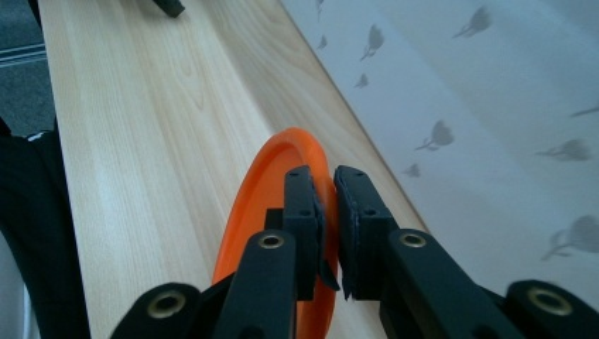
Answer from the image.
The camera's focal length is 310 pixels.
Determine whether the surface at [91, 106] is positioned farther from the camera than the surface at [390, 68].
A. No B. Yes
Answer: B.
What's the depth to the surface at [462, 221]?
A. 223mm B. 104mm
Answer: A.
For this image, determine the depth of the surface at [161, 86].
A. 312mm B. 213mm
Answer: A.
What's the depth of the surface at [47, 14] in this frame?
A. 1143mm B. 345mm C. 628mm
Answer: B.
